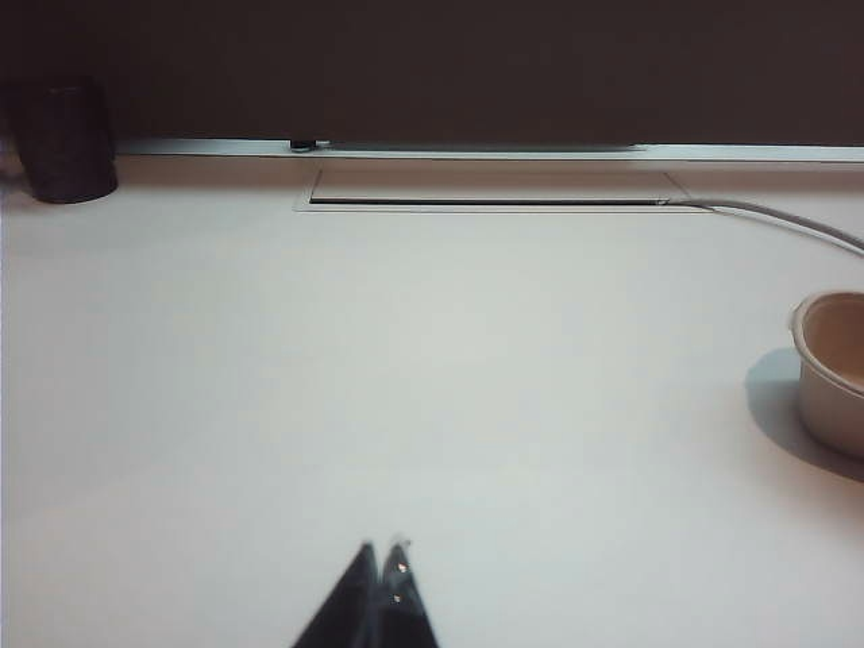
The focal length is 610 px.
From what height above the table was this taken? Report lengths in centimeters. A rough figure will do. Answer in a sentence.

The camera is at 22 cm.

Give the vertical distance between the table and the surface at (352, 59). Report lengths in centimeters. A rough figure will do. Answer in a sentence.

It's 11 cm up.

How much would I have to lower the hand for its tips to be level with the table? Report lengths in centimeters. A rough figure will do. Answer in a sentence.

The tips are 14 cm up.

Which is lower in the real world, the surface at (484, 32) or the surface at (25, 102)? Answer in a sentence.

The surface at (25, 102) is lower.

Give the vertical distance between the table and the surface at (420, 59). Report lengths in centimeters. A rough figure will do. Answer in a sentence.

It's 11 cm up.

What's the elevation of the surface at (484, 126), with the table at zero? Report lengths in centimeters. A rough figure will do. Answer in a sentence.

It's 4 cm up.

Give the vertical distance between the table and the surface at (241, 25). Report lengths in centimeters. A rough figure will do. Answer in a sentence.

Its height is 13 cm.

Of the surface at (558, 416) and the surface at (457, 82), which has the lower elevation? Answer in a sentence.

It's the surface at (558, 416).

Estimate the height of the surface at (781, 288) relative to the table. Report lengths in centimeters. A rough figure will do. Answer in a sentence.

Its height is 0 cm.

